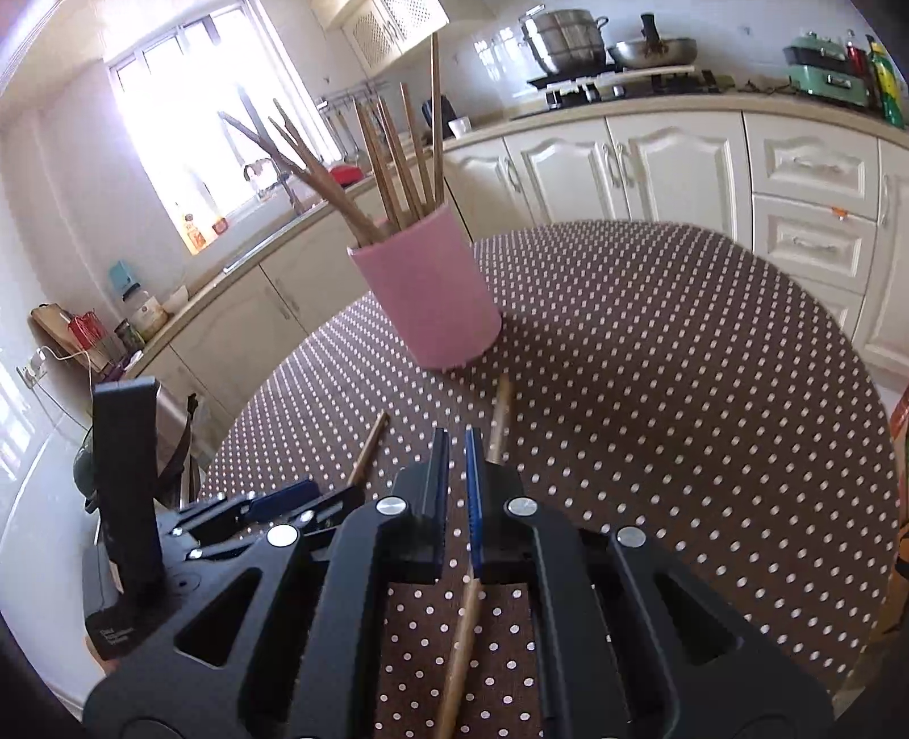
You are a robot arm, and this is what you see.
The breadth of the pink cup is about 7.4 centimetres.
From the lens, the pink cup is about 22.6 centimetres away.
